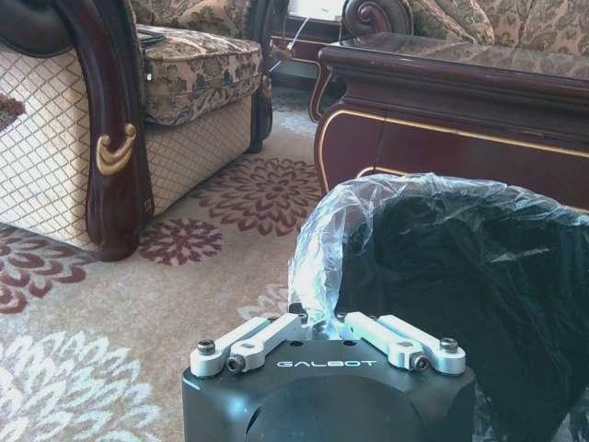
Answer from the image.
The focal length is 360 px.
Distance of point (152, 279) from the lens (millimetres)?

Roughly 811 millimetres.

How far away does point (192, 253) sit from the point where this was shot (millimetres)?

Roughly 904 millimetres.

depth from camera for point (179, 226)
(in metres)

Roughly 1.002 metres.

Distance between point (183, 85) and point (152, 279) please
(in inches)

Roughly 17.7 inches.

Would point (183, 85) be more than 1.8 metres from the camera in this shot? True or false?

False.

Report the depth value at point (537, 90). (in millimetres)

Roughly 510 millimetres.

